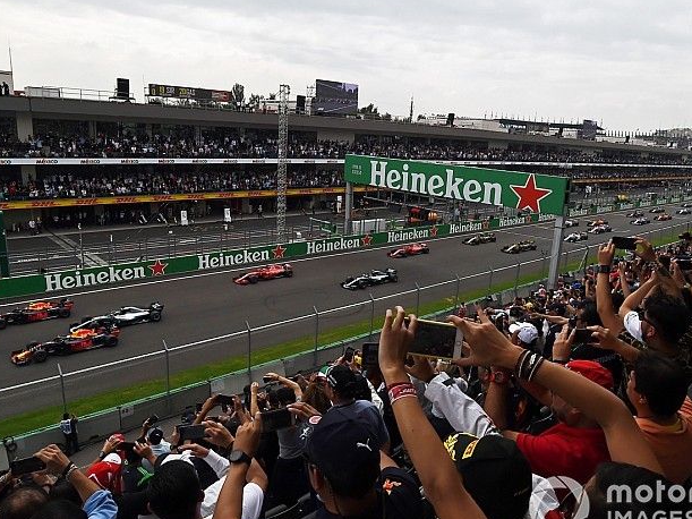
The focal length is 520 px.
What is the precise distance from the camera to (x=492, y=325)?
7.22 ft

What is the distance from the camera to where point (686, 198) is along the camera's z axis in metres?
71.2

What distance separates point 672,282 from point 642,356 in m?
2.69

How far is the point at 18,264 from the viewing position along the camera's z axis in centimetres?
2671

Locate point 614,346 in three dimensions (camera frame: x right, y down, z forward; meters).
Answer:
(1.73, 0.56, 3.35)

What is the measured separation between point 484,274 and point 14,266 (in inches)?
911

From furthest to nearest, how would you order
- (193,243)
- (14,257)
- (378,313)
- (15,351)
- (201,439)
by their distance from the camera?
1. (193,243)
2. (14,257)
3. (378,313)
4. (15,351)
5. (201,439)

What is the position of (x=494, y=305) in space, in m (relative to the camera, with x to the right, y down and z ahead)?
(5.04, 1.55, 17.70)

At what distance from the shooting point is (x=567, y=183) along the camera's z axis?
20995 mm

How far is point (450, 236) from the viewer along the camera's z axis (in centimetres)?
3836

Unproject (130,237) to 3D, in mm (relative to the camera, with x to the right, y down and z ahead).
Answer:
(-14153, -1462, 34442)

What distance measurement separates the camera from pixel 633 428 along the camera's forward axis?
243 centimetres

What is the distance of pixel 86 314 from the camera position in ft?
66.9

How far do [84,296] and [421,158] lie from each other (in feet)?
131

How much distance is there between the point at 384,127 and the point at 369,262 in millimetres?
27701

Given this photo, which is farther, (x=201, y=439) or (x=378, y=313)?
(x=378, y=313)

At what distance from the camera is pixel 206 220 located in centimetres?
4200

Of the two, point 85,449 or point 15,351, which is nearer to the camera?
point 85,449

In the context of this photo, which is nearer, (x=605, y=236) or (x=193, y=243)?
(x=193, y=243)

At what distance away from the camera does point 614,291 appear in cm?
827

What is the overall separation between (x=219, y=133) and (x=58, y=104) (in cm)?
1313

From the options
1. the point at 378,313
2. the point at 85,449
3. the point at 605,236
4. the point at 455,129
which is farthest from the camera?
the point at 455,129

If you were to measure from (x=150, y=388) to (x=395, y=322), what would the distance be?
498 inches
